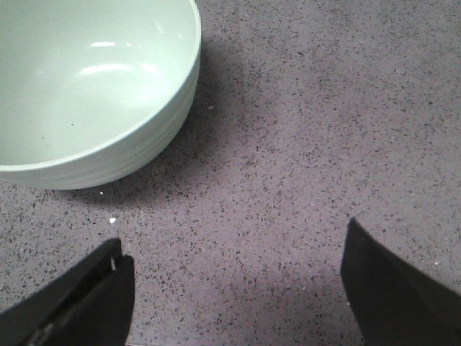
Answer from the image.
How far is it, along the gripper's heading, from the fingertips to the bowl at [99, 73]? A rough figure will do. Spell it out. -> Twenty-four centimetres
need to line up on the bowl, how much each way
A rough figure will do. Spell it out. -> Thirteen centimetres to the left, three centimetres up
